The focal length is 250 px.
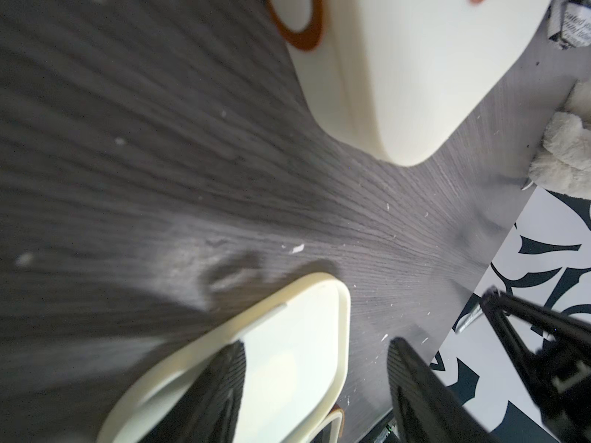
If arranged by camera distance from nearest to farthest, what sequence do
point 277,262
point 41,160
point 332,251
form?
1. point 41,160
2. point 277,262
3. point 332,251

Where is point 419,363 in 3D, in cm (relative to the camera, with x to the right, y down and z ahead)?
(4.0, 4.2, 7.8)

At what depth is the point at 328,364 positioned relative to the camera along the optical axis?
15.6 centimetres

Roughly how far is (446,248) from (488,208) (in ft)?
0.37

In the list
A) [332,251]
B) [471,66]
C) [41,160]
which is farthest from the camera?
[332,251]

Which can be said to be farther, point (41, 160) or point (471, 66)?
point (471, 66)

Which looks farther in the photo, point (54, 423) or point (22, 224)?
point (54, 423)

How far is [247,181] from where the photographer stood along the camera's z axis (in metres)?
0.07

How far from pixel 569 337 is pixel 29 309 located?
0.28 meters

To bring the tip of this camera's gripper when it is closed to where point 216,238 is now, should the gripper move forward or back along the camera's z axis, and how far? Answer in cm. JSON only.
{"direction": "back", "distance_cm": 2.2}

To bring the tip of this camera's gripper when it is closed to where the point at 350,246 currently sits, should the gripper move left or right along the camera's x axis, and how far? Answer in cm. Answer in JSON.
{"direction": "right", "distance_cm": 2.2}

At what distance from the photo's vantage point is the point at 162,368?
0.08m

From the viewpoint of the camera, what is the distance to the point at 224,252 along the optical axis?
79 mm

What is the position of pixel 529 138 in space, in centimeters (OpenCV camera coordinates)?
(29.5, -9.7, 29.1)

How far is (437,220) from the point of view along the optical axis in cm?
19.5

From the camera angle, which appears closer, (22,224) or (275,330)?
(22,224)

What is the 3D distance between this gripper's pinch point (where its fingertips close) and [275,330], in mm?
18

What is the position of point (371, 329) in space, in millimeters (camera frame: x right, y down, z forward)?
(63, 84, 204)

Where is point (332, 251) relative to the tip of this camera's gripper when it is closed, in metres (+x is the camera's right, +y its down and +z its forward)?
(0.011, -0.035, 0.020)

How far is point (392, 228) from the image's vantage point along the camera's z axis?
0.15 meters

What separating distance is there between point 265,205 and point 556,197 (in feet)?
2.74

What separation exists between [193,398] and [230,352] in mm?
20

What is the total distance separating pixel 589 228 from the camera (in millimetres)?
536

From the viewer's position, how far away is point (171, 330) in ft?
0.26

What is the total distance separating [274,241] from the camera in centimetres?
9.0

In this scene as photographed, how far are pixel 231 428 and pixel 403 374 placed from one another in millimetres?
59

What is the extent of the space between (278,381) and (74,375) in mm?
84
